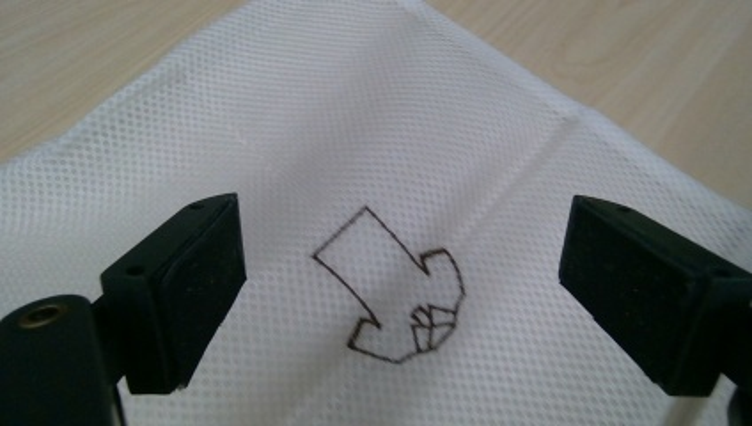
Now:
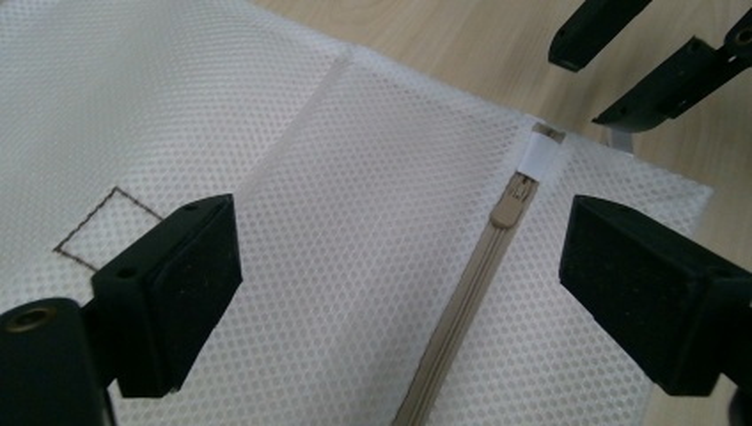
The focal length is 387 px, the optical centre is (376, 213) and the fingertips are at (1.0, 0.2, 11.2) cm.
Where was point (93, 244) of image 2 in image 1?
[346, 257]
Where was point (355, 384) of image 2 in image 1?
out of view
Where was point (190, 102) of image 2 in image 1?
[422, 131]
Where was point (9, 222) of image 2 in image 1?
[274, 220]
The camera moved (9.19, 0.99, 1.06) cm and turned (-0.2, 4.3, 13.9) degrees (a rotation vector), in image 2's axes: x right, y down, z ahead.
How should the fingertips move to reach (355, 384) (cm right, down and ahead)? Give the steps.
Match in image 1: out of view, so can't triangulate
Depth by eye ≈ 15.4 cm
Right of the camera = (x - centre x) * depth / focal length = (355 - 376) * 15.4 / 387 = -0.8 cm
Down from the camera = (y - centre y) * depth / focal length = (384 - 213) * 15.4 / 387 = 6.8 cm
From the fingertips = (right, down, depth) - fingertips = (-0.8, 6.8, 15.4) - (1.0, 0.2, 11.2) = (-1.8, 6.6, 4.2) cm
Is that point where the fingertips would close? no
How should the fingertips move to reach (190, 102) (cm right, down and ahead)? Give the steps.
Match in image 1: (422, 131)
Lens distortion: small
Corrected for the turn = (422, 131) rotated by (0.2, -4.3, -13.9) degrees = (372, 125)
Shift in x = 372 - 190 = 182 px
Pixels from centre = 372 - 376 = -4 px
Depth = (focal length * move right - pixels from centre * move ahead) / shift = (387 * 9.19 - (-4) * 1.06) / 182 = (3556.53 - (-4.24)) / 182 = 3560.77 / 182 = 19.6 cm
Right of the camera = (x - centre x) * depth / focal length = (190 - 376) * 19.6 / 387 = -9.4 cm
Down from the camera = (y - centre y) * depth / focal length = (102 - 213) * 19.6 / 387 = -5.6 cm
From the fingertips = (right, down, depth) - fingertips = (-9.4, -5.6, 19.6) - (1.0, 0.2, 11.2) = (-10.4, -5.8, 8.4) cm
Is that point where the fingertips would close? no
